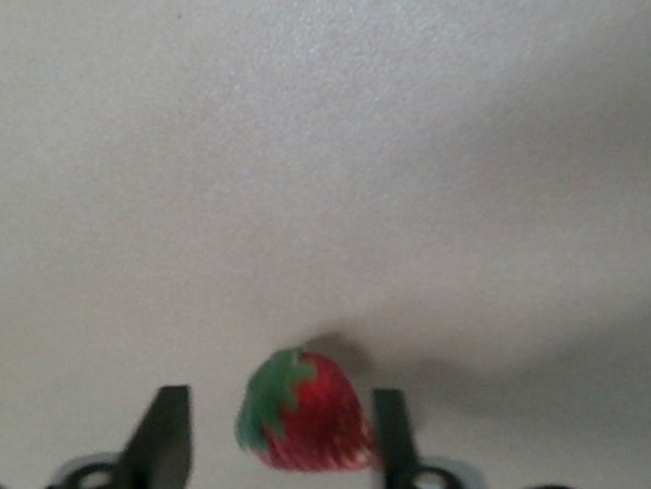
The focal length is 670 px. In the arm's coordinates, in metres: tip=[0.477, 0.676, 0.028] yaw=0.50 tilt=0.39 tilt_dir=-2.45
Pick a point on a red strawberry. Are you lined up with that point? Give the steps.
Red strawberry: at (301, 417)
Spot straight below the gripper: (291, 416)
Error right in the image ≈ 0.002 m
Error up in the image ≈ -0.001 m
Image right, in the arm's axes = (cos(yaw), sin(yaw)) = (cos(0.50), sin(0.50)) = (0.878, 0.479)
Image up, in the arm's axes = (-sin(yaw), cos(yaw)) = (-0.479, 0.878)
Move = error right * image right + error up * image up = 0.002 * (0.878, 0.479) + (-0.001) * (-0.479, 0.878) = (0.002, 0.000) m
Target = tip + move = (0.477, 0.676) + (0.002, 0.000) = (0.479, 0.676) m
Length of the move = sqrt(0.002^2 + 0.000^2) = 0.002 m
Lined up (within 0.02 m)? 0.002 < 0.02, so yes
